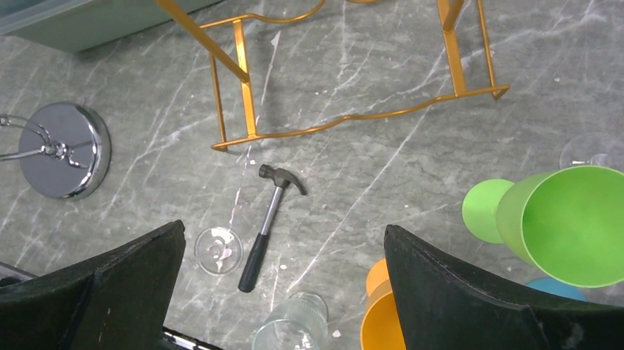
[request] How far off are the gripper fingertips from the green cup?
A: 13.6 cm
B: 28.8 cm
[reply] B
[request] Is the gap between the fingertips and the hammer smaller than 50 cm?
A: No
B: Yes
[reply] B
